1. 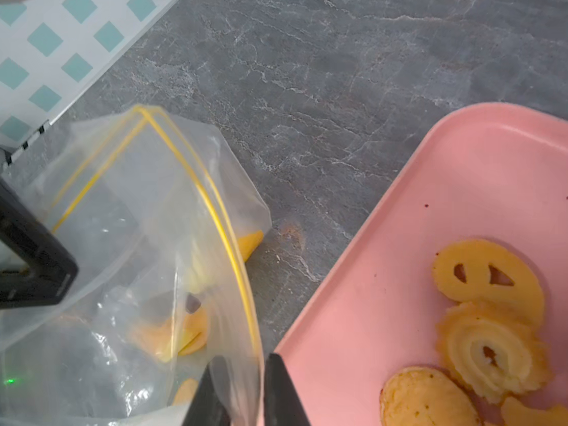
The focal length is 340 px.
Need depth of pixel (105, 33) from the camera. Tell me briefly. Pixel (105, 33) sits 0.425 m from the camera.
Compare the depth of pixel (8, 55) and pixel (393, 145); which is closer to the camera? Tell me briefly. From the camera's viewpoint, the closer of pixel (8, 55) and pixel (393, 145) is pixel (393, 145).
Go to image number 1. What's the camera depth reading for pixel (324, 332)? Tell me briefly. Looking through the camera, pixel (324, 332) is about 0.201 m away.
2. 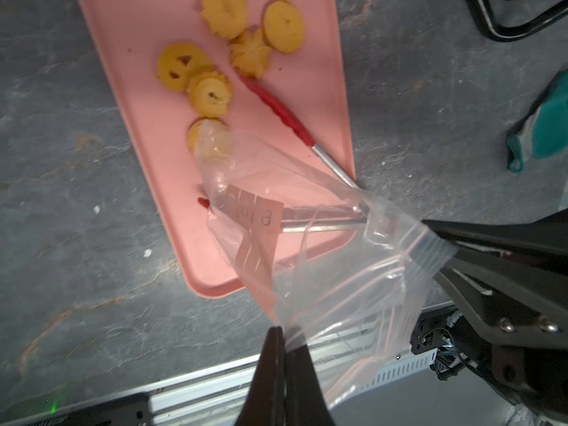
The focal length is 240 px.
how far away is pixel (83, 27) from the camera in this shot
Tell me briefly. The camera is separated from pixel (83, 27) by 0.188 m.
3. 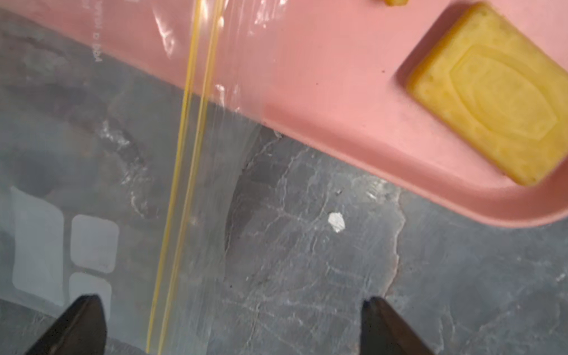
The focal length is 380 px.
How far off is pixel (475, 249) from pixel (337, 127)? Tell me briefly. distance from pixel (337, 127) to pixel (475, 249) is roughly 0.073 m
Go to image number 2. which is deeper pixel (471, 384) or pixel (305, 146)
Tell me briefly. Of pixel (471, 384) and pixel (305, 146), the camera is farther from pixel (471, 384).
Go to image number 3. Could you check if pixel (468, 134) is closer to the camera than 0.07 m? no
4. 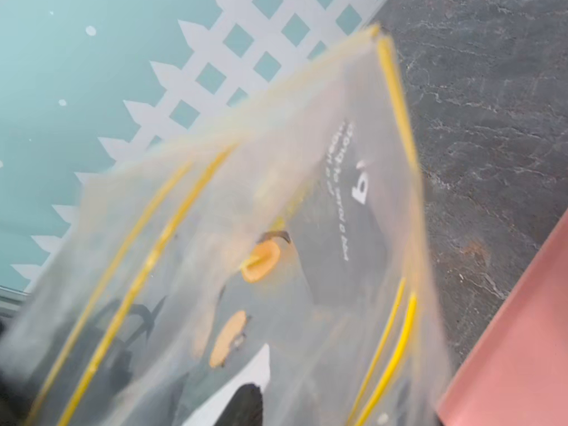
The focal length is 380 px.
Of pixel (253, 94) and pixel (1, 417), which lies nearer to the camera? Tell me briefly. Of pixel (253, 94) and pixel (1, 417), the shallower in depth is pixel (1, 417).
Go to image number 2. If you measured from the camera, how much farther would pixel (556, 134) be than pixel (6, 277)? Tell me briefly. Subtracting the depth of pixel (6, 277) from that of pixel (556, 134) gives 0.195 m.
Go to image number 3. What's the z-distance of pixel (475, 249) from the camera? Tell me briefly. Pixel (475, 249) sits 0.168 m from the camera.
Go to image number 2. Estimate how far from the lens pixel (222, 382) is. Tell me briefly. From the lens, pixel (222, 382) is about 0.315 m away.
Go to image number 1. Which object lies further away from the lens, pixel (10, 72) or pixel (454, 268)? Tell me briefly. Looking at pixel (10, 72) and pixel (454, 268), the one further back is pixel (10, 72).
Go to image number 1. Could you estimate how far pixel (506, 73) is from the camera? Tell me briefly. The camera is separated from pixel (506, 73) by 0.220 m.
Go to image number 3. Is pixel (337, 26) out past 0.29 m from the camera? no
